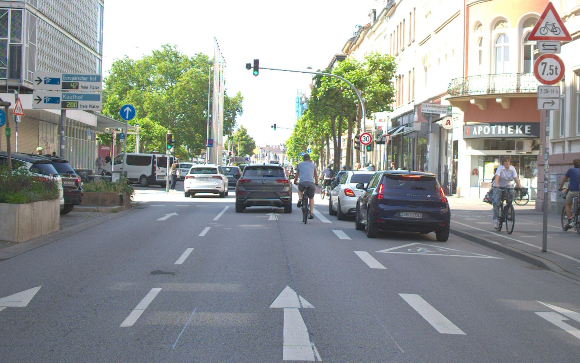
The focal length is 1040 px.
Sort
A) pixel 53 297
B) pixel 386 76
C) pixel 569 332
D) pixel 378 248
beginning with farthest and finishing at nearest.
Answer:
pixel 386 76 > pixel 378 248 > pixel 53 297 > pixel 569 332

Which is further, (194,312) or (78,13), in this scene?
(78,13)

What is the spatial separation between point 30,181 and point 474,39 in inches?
1391

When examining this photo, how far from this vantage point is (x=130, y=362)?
8.04 meters

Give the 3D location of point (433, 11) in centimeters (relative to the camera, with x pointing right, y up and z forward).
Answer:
(938, 1060, 6656)

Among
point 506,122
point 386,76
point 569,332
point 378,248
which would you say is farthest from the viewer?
point 386,76

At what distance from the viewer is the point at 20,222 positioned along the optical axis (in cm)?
1957

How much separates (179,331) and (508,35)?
4305 centimetres

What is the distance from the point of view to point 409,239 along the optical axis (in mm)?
22658

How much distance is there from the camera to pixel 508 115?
163ft

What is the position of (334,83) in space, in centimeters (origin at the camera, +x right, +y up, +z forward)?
(256, 514, 5654)

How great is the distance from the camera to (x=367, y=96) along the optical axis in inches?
2177

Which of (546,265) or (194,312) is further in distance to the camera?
(546,265)

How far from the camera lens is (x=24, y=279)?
13622 millimetres

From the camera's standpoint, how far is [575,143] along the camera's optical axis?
34398mm

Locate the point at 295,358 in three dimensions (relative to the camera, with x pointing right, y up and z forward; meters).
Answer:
(0.06, -1.42, 8.18)

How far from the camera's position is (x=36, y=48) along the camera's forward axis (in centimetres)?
5595

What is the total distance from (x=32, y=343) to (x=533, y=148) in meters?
42.9

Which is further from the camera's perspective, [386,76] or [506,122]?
[386,76]

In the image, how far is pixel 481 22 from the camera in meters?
51.7

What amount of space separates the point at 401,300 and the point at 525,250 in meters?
8.09

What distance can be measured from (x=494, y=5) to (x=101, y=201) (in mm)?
25382

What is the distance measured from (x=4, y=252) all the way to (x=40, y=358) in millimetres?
9937
